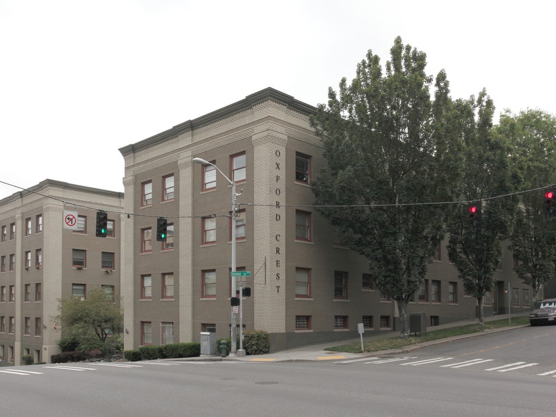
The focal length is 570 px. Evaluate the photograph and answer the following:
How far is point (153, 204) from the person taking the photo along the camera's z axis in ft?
122

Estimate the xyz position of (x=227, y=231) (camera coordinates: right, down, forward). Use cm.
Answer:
(-281, 130, 3147)

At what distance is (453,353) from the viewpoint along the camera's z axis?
957 inches

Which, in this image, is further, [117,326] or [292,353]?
[117,326]

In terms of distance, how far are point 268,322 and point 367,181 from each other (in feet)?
28.3

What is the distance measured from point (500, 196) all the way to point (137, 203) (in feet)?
75.7

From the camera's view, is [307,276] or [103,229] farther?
[307,276]

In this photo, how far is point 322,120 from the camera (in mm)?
30153

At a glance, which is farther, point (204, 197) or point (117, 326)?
point (117, 326)

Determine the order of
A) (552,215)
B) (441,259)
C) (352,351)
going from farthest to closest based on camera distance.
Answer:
(441,259)
(352,351)
(552,215)

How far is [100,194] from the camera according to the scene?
54.6 m

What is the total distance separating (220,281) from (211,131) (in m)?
8.74

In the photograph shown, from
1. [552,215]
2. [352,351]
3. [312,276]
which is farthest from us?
[312,276]

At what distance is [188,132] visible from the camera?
34751 mm

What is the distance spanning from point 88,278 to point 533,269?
125ft

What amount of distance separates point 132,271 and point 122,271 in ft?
58.3

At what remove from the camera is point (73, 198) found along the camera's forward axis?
5219 centimetres

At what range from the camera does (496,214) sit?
33.5m

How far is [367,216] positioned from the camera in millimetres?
27495

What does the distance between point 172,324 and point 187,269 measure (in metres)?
3.77

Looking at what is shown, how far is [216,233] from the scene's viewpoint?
3219 cm

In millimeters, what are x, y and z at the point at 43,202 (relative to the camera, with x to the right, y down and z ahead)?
(-20838, -490, 50693)

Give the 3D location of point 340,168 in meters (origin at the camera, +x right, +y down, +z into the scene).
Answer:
(3.28, -2.07, 29.48)
